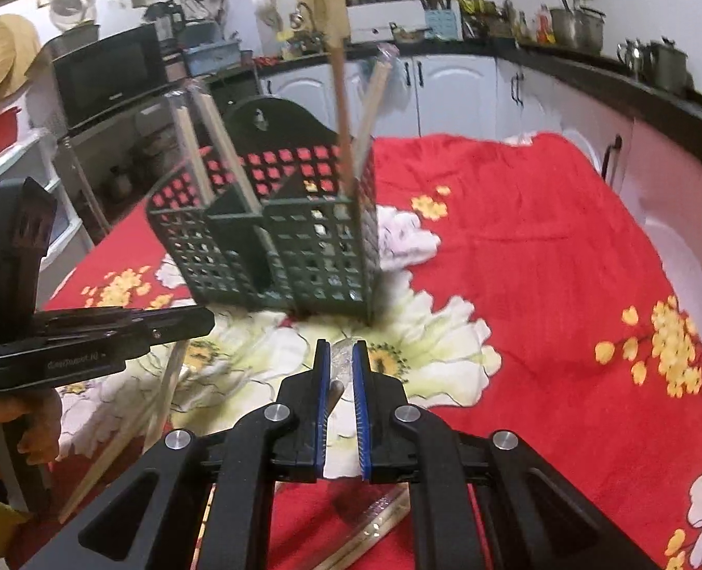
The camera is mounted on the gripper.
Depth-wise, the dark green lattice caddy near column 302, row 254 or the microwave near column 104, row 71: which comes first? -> dark green lattice caddy
